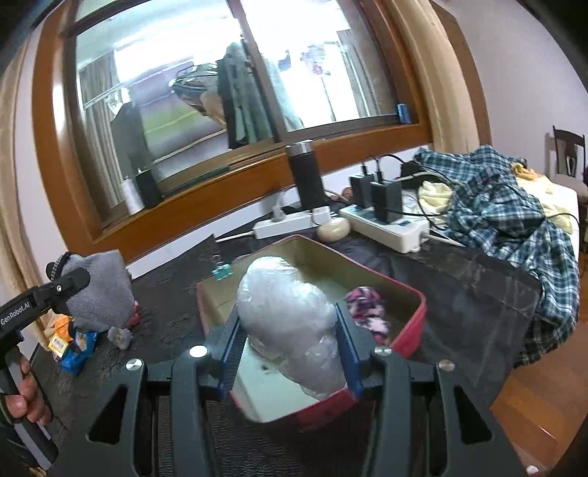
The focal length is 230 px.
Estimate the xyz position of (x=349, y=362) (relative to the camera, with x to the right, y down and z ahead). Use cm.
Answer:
(2.4, 4.4, 7.8)

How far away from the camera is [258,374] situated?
214 mm

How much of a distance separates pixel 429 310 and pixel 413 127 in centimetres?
102.9

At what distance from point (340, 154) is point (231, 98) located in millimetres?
527

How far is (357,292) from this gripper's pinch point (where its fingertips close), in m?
0.108

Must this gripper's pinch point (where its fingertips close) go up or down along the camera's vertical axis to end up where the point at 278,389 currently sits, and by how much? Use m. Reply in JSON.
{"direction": "down", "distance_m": 0.100}

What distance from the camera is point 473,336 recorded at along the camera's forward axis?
0.527 feet

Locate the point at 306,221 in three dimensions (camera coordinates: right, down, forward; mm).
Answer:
(40, -68, 510)

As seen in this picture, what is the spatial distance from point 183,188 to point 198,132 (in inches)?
46.61

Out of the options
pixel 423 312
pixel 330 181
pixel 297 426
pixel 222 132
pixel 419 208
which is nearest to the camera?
pixel 297 426

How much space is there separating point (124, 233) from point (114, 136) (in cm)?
148.4

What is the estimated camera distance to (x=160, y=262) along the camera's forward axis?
0.608 metres

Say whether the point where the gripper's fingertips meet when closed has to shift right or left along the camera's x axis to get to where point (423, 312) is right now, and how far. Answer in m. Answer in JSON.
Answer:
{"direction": "right", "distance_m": 0.113}

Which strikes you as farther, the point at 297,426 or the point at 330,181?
the point at 330,181

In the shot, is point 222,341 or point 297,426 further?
point 297,426

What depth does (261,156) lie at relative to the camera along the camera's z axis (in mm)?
703

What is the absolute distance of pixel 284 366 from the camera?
9.6 centimetres

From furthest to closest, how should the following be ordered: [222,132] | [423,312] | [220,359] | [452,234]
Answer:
1. [222,132]
2. [452,234]
3. [423,312]
4. [220,359]

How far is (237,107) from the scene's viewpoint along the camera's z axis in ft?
2.593

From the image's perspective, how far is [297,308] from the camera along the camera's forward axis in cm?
9.1

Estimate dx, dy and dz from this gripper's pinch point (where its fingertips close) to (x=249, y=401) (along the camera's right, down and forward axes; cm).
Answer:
(-3.9, 11.1, 5.2)

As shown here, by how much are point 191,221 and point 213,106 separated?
748mm

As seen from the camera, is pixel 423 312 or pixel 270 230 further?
pixel 270 230

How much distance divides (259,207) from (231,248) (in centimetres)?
21.1

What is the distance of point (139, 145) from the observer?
1243 mm

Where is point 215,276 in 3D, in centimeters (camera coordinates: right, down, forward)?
(-10.8, 3.8, 32.0)

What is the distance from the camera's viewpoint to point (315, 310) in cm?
9.3
